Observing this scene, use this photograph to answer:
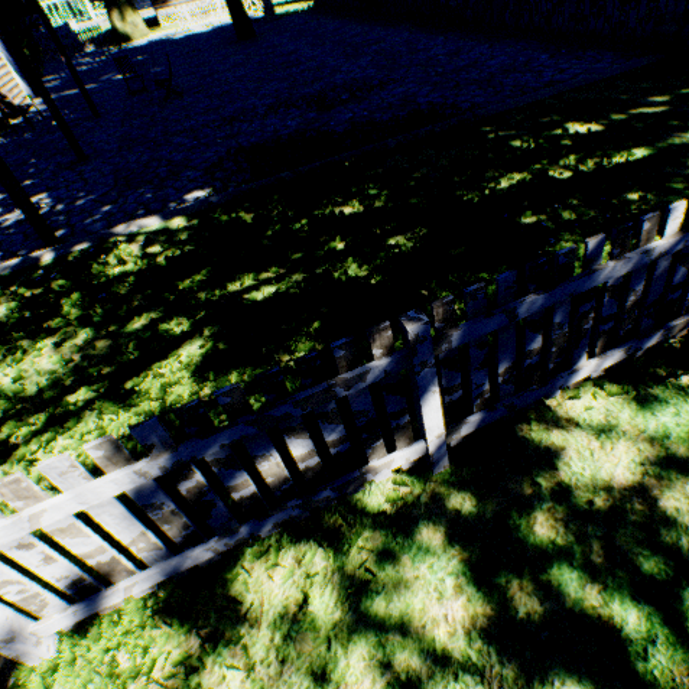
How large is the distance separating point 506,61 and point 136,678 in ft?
41.3

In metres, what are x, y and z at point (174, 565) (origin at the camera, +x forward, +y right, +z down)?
(2.77, -0.95, 1.25)

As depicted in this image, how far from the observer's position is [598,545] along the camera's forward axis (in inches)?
99.1

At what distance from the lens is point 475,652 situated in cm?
232

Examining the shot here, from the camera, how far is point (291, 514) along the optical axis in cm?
288

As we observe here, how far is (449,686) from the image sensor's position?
225 cm

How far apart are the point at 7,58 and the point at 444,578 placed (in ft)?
82.1

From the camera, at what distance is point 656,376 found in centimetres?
322

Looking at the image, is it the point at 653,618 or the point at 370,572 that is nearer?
the point at 653,618

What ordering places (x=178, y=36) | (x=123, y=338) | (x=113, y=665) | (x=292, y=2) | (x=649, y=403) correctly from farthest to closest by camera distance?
(x=292, y=2) → (x=178, y=36) → (x=123, y=338) → (x=649, y=403) → (x=113, y=665)

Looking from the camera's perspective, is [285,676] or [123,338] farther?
[123,338]

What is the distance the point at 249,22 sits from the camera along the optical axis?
2232 centimetres

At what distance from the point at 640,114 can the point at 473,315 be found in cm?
666

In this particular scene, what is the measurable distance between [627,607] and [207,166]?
9.11 m

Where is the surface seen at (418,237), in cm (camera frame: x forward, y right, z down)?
(538, 89, -128)

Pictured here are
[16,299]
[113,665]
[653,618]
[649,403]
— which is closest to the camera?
[653,618]

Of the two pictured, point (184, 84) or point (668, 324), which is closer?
point (668, 324)

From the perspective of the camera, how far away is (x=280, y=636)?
2.61m

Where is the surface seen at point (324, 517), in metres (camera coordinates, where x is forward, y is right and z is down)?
(3.06, -0.12, 1.12)

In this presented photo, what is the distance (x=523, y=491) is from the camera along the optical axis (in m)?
2.85

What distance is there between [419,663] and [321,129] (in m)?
9.22

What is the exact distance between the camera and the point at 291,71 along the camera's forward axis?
14442 millimetres

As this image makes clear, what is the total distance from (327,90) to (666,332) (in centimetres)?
1104
